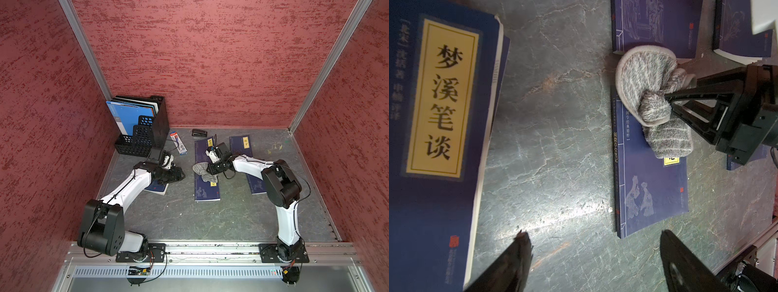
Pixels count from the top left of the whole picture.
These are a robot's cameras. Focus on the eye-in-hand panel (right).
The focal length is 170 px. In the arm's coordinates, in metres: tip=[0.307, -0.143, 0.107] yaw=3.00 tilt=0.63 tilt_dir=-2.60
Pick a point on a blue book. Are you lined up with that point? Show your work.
Blue book: at (650, 198)
Going straight down, the gripper lands at: (552, 188)
Error right in the picture ≈ 0.140 m
Error up in the picture ≈ -0.036 m
Picture right, in the arm's axes = (cos(yaw), sin(yaw)) = (cos(3.00), sin(3.00)) = (-0.990, 0.141)
Picture up, in the arm's axes = (-sin(yaw), cos(yaw)) = (-0.141, -0.990)
Move = error right · picture right + error up · picture up = 0.140 · (-0.990, 0.141) + (-0.036) · (-0.141, -0.990) = (-0.134, 0.055) m
Target = tip + move = (0.307, -0.143) + (-0.134, 0.055) = (0.173, -0.088) m
Length of the move = √((-0.134)² + 0.055²) = 0.145 m
Lined up (within 0.02 m)? 0.145 ≥ 0.02, so no
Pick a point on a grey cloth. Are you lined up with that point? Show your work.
Grey cloth: at (645, 73)
Going straight down, the gripper lands at: (552, 188)
Error right in the picture ≈ 0.112 m
Error up in the picture ≈ 0.123 m
Picture right, in the arm's axes = (cos(yaw), sin(yaw)) = (cos(3.00), sin(3.00)) = (-0.990, 0.141)
Picture up, in the arm's axes = (-sin(yaw), cos(yaw)) = (-0.141, -0.990)
Move = error right · picture right + error up · picture up = 0.112 · (-0.990, 0.141) + 0.123 · (-0.141, -0.990) = (-0.128, -0.106) m
Target = tip + move = (0.307, -0.143) + (-0.128, -0.106) = (0.179, -0.249) m
Length of the move = √((-0.128)² + (-0.106)²) = 0.166 m
Lined up (within 0.02 m)? 0.166 ≥ 0.02, so no
